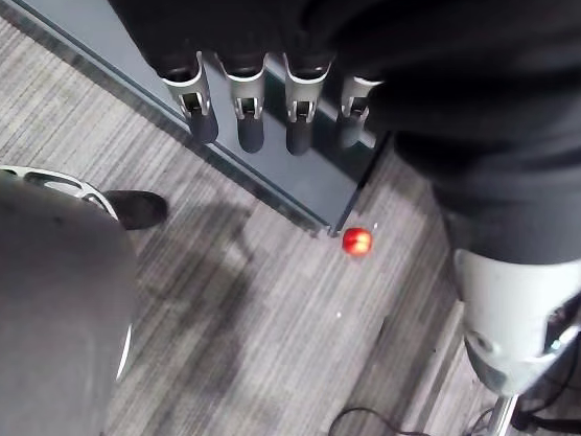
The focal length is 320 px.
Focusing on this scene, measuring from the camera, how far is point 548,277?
8.2 cm

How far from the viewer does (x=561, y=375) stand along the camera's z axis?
889mm

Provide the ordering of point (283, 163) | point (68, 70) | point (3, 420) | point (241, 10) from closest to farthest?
point (241, 10) → point (3, 420) → point (283, 163) → point (68, 70)

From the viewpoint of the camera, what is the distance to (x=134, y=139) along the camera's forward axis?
0.603 m

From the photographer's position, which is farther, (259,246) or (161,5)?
(259,246)

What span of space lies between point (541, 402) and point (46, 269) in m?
1.177

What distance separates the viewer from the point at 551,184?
62 mm

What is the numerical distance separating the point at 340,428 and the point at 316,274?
345 mm

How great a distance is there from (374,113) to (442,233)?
0.831 metres

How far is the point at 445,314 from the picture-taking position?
0.806 meters

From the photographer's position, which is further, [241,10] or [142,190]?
[142,190]

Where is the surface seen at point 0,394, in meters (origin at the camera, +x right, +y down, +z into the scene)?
(-0.095, 0.058, 0.102)

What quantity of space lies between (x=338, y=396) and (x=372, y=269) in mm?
294

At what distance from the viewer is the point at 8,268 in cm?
12.2

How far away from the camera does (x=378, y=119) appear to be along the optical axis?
0.075 m

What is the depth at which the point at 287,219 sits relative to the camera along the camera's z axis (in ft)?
2.268

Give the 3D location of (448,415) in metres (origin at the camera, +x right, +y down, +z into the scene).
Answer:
(0.396, 0.494, 0.794)

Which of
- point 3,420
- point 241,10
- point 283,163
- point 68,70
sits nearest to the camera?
point 241,10

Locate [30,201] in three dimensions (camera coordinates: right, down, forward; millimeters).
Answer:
(-131, -8, 160)

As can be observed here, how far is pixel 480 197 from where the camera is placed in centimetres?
7.0

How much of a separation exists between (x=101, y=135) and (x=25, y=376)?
0.575m

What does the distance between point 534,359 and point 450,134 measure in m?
0.102

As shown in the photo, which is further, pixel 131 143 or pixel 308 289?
pixel 308 289
